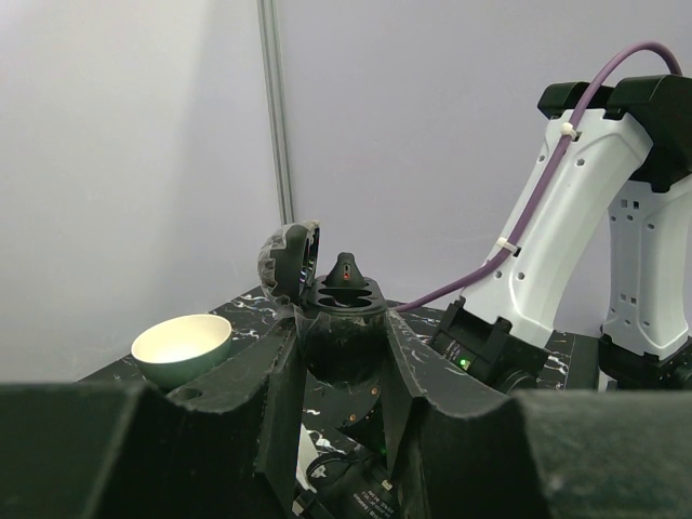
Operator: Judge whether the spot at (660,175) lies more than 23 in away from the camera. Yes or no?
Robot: No.
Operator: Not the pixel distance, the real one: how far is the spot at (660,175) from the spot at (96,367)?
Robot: 33.1 in.
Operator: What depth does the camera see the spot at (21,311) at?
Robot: 24.5 in.
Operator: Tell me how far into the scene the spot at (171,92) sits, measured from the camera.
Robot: 30.7 in.
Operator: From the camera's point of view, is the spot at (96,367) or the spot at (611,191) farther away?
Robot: The spot at (96,367).
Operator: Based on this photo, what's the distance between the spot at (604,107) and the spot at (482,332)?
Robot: 7.7 in.
